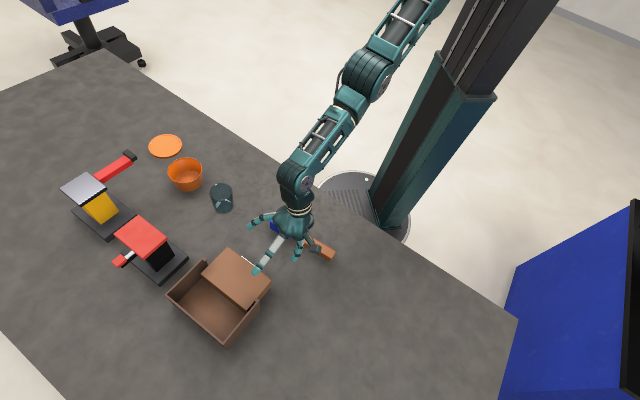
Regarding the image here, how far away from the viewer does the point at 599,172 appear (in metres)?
2.43

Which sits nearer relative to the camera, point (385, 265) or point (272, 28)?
point (385, 265)

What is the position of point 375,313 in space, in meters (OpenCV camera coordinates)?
(0.152, 0.310, 0.848)

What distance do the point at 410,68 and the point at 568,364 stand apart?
2.50 m

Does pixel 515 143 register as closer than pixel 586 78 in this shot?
Yes

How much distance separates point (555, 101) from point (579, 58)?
3.591ft

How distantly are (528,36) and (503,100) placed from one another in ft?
7.72

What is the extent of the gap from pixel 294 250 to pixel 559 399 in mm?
1078

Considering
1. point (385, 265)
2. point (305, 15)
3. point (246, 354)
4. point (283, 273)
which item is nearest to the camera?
point (246, 354)

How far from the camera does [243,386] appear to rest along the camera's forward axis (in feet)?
2.33

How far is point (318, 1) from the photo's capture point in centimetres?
326.9

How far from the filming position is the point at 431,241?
185.2 centimetres

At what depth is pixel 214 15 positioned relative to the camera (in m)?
2.83

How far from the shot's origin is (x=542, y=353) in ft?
3.98

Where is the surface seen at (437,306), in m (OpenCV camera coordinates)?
(0.335, 0.304, 0.885)

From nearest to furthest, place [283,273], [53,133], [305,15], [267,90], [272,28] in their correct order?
[283,273] → [53,133] → [267,90] → [272,28] → [305,15]

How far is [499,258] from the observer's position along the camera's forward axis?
1.86 meters

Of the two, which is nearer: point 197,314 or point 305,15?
point 197,314

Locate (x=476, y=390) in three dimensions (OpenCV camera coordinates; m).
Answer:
(0.393, 0.479, 0.780)

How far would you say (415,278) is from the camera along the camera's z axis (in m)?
0.92

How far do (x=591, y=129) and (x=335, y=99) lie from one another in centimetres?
316.1

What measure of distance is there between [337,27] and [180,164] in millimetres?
2665

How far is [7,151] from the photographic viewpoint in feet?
3.12
